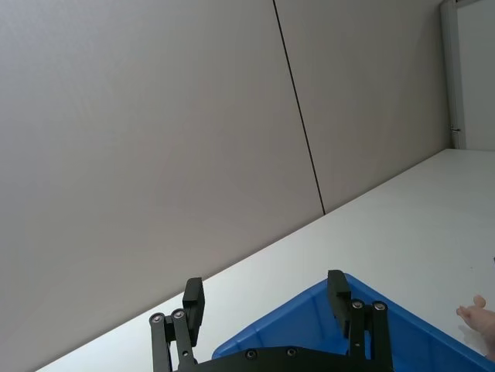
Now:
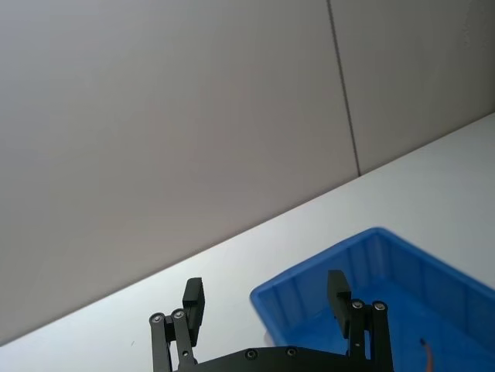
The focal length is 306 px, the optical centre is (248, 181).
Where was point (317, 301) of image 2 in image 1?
hidden
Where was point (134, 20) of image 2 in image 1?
[93, 66]
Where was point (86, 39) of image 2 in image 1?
[40, 83]
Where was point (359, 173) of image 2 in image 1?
[324, 212]
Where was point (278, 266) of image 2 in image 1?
[244, 315]
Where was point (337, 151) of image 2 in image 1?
[301, 191]
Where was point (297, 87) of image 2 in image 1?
[259, 131]
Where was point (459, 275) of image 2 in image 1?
[422, 324]
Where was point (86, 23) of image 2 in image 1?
[40, 68]
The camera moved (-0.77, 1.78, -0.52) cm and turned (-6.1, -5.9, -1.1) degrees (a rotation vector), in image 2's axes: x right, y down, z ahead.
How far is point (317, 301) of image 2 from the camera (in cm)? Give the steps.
Same point in image 1: hidden, so can't triangulate
Depth ≈ 33.2 cm
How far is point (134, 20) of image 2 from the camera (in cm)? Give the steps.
Same point in image 1: (93, 66)
Lens distortion: small
Without the rotation = (93, 66) rotated by (6.1, 5.9, 1.1) degrees = (127, 31)
Parallax in y = 31 - 20 = 11 px
Pixels from centre = 31 - 181 = -150 px
Depth = (focal length · move down - pixels from centre · move ahead) / parallax = (306 · 1.78 - (-150) · (-0.52)) / 11 = (544.68 - 78) / 11 = 466.68 / 11 = 42.4 cm
